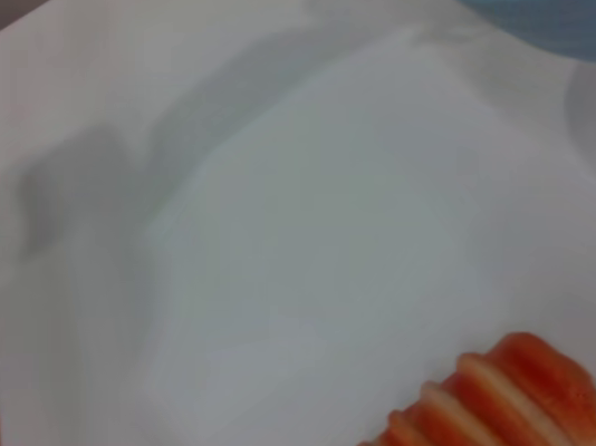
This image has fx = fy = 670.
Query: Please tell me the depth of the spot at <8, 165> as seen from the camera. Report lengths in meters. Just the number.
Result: 0.462
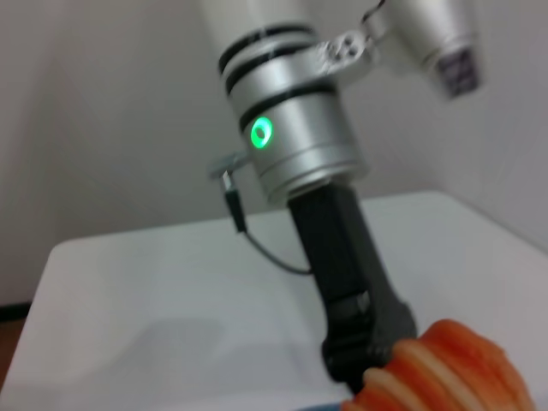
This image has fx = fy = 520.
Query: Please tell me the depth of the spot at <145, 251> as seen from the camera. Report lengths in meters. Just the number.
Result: 0.681
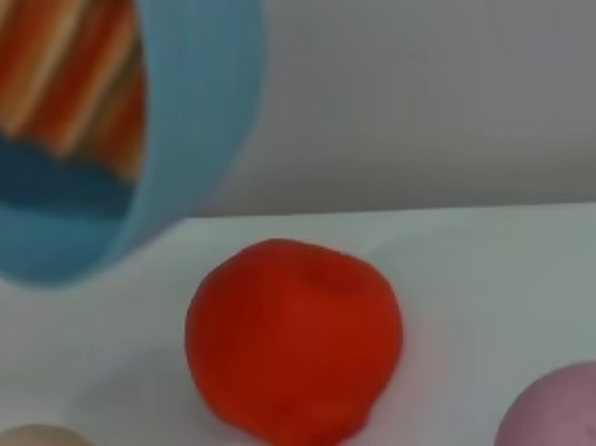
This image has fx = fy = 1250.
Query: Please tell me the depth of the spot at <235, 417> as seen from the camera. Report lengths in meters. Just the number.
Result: 0.485
